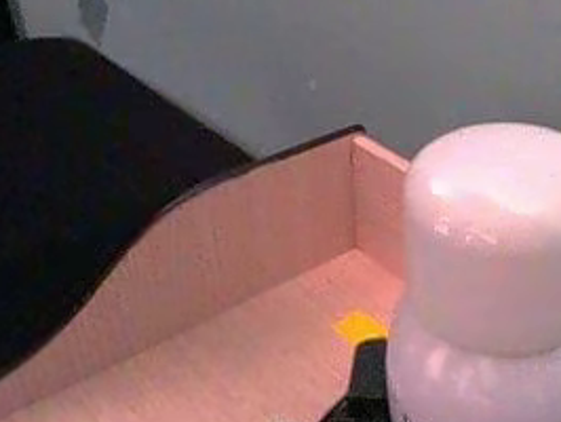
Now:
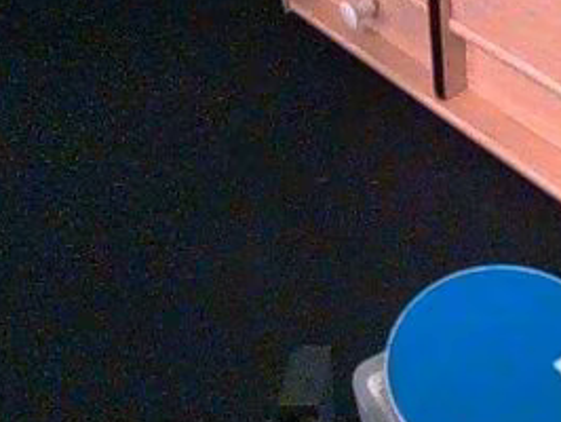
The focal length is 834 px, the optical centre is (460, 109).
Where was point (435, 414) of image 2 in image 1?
out of view
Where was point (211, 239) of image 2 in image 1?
out of view
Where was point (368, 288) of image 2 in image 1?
out of view
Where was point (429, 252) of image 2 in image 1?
out of view
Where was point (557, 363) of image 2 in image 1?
out of view
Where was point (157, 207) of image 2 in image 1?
out of view
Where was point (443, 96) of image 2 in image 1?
out of view
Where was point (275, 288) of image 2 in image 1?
out of view
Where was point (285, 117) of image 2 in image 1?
out of view
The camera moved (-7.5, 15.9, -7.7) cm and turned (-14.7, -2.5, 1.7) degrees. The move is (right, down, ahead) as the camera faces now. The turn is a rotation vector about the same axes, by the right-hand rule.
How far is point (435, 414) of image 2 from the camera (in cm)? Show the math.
In image 1: out of view, so can't triangulate
Depth by eye ≈ 18.2 cm
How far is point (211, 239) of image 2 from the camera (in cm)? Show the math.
In image 1: out of view, so can't triangulate
Depth by eye ≈ 29.6 cm
